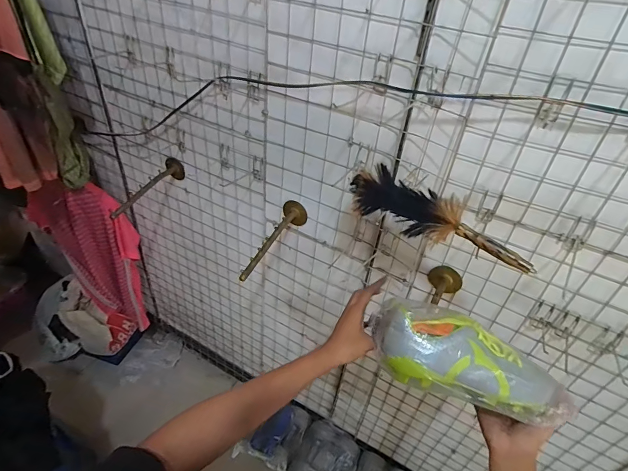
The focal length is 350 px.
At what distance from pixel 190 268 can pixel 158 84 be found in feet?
2.270

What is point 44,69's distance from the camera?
0.898 metres

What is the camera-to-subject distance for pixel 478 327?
499 mm

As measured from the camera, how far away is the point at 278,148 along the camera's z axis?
87.2 cm

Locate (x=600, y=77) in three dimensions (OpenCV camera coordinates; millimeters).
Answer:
(415, -229, 510)

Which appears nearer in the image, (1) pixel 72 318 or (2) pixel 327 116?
(2) pixel 327 116

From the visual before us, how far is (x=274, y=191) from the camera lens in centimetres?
94.9

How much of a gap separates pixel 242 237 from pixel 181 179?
10.36 inches

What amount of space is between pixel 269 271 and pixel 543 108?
0.837 metres

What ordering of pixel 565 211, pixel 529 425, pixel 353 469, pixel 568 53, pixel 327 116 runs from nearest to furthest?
pixel 529 425, pixel 568 53, pixel 565 211, pixel 327 116, pixel 353 469

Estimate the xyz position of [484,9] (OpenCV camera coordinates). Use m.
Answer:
(0.259, -0.343, 0.536)

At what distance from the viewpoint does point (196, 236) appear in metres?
1.253

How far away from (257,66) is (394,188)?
421mm

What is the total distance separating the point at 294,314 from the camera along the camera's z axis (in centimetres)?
118.4

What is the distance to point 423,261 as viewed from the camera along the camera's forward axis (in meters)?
0.824

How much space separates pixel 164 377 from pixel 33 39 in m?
1.330

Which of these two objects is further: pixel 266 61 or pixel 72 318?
pixel 72 318

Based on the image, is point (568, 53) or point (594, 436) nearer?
point (568, 53)

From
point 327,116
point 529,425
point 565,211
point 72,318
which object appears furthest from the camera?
point 72,318

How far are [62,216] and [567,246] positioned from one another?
62.18 inches

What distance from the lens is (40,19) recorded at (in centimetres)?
82.9

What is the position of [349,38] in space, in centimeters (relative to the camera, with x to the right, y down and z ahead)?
(6.7, -36.6, 65.9)

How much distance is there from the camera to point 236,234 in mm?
1127
